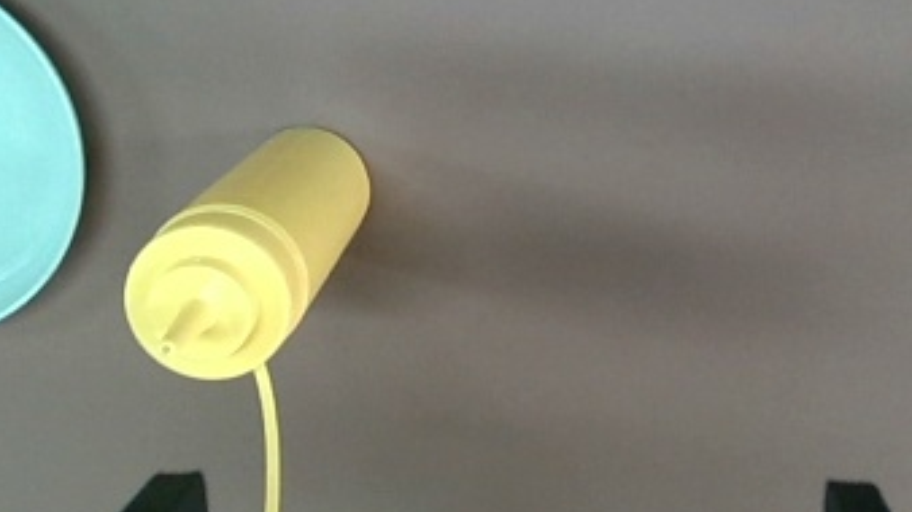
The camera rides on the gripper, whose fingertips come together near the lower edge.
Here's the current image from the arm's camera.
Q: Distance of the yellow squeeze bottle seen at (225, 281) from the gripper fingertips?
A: ~249 millimetres
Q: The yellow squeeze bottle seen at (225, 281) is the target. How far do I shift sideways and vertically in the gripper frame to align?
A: left by 122 millimetres, down by 23 millimetres
